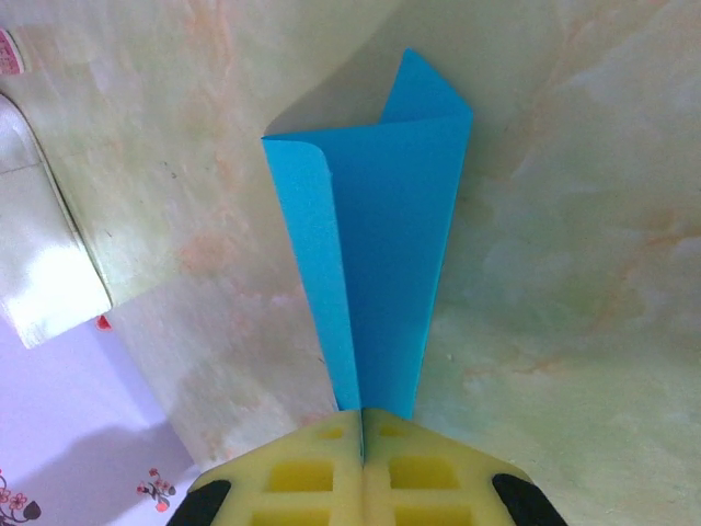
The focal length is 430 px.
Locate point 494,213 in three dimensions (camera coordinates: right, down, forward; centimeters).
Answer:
(3.0, -1.1, 9.1)

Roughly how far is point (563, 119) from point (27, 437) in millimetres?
771

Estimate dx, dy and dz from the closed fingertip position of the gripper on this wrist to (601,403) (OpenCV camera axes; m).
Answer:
(0.053, -0.006, 0.000)

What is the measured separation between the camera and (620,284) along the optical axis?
0.259 ft

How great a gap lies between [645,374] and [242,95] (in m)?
0.131

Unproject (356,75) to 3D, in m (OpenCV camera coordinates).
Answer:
(0.001, -0.045, 0.100)

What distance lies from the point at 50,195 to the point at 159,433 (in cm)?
44.2

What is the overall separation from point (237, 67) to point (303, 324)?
0.098 metres

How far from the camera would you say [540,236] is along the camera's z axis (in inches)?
3.39

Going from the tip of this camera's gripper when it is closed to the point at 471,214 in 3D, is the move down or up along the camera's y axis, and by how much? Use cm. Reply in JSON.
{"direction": "up", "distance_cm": 4.8}

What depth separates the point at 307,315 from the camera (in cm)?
17.1

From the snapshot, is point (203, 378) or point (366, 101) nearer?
point (366, 101)

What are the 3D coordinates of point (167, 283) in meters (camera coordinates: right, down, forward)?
(-0.129, 0.014, 0.295)

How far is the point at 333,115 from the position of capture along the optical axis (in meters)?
0.111

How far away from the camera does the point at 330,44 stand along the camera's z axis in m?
0.102

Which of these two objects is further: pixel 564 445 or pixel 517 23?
pixel 564 445

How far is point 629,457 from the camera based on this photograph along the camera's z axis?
95mm

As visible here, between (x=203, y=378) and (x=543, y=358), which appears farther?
(x=203, y=378)

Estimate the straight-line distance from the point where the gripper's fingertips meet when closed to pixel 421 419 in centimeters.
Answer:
6.1

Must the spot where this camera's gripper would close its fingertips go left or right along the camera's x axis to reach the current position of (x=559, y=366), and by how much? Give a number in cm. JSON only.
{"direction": "right", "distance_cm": 4.5}

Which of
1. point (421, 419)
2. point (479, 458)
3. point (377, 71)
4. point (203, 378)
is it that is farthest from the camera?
point (203, 378)

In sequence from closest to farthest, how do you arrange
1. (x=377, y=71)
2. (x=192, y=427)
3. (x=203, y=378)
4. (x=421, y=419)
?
(x=377, y=71) → (x=421, y=419) → (x=203, y=378) → (x=192, y=427)

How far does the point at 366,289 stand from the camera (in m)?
0.094

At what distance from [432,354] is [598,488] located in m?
0.052

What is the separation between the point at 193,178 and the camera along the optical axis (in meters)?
0.189

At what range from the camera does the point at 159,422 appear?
692 millimetres

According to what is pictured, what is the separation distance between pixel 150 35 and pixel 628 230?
0.561 ft
